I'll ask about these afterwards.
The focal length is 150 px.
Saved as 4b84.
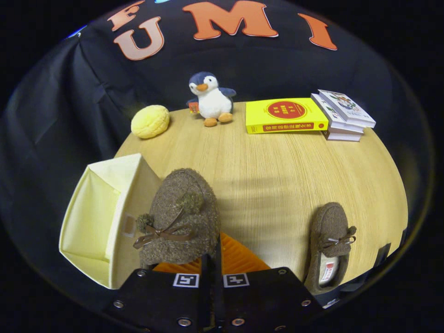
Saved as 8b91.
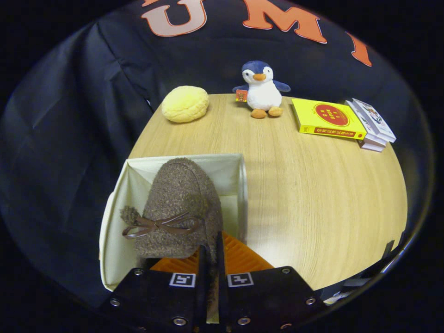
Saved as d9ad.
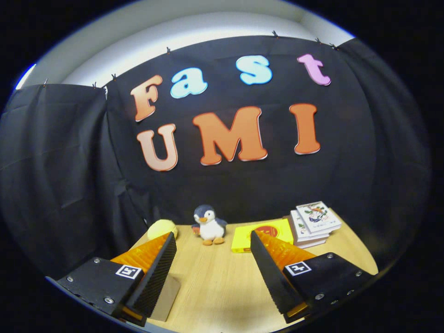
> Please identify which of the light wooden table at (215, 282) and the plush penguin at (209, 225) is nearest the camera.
Of the light wooden table at (215, 282) and the plush penguin at (209, 225), the shallower in depth is the light wooden table.
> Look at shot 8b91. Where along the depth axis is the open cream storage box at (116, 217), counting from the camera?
Along the camera's viewing axis, the open cream storage box at (116, 217) is 0.189 m out.
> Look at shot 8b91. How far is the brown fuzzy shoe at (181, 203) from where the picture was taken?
The brown fuzzy shoe at (181, 203) lies at roughly 0.131 m from the camera.
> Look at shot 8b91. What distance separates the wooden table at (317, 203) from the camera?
The camera is separated from the wooden table at (317, 203) by 0.308 m.
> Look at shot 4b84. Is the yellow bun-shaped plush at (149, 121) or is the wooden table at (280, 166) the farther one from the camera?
Depth comparison of the yellow bun-shaped plush at (149, 121) and the wooden table at (280, 166): the farther is the yellow bun-shaped plush.
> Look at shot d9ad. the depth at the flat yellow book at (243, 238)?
The camera is separated from the flat yellow book at (243, 238) by 0.586 m.
